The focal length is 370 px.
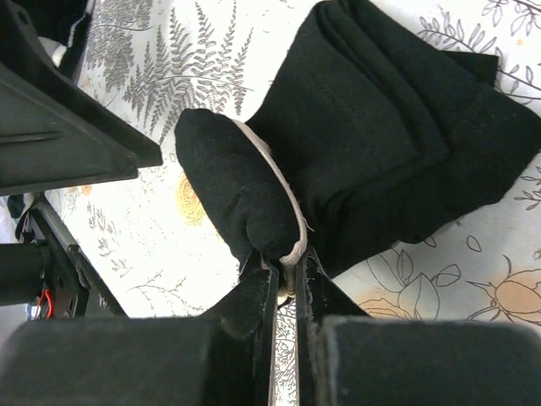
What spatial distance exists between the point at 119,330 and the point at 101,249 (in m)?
0.318

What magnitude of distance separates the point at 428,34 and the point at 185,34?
0.571 feet

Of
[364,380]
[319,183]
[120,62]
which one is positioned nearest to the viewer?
[364,380]

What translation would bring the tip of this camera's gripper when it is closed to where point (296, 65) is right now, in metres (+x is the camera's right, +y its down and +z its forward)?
(0.004, -0.078, 0.006)

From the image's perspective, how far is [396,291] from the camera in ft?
0.447

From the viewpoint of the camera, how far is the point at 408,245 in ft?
0.441

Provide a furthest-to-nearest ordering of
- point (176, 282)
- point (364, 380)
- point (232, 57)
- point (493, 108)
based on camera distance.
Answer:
point (176, 282) → point (232, 57) → point (493, 108) → point (364, 380)

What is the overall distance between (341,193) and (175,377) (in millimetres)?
105

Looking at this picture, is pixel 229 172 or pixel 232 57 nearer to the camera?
pixel 229 172

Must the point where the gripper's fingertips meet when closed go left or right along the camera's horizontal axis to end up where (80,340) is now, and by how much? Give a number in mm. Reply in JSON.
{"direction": "left", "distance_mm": 25}

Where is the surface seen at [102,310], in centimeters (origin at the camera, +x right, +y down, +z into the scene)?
(-14.0, 9.0, 31.1)

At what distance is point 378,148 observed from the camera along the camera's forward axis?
4.94 inches

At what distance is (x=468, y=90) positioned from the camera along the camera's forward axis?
0.381 feet

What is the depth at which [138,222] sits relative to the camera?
0.918ft

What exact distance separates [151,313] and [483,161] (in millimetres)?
228

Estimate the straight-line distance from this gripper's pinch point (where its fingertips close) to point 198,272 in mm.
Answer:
93

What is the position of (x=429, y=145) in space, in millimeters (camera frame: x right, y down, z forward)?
(52, -19, 117)

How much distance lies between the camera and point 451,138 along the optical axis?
0.117 m

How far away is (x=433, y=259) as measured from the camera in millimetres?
128

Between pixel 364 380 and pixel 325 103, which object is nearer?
pixel 364 380

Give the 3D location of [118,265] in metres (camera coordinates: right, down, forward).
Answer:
(-0.121, 0.050, 0.297)

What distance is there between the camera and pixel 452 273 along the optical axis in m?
0.123

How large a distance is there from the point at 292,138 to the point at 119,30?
0.254 meters

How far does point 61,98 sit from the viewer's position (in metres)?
0.216

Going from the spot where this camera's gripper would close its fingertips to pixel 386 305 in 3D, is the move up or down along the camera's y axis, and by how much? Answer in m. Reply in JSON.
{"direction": "down", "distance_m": 0.020}

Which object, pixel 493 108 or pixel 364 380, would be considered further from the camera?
pixel 493 108

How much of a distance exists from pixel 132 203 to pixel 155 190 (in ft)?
0.120
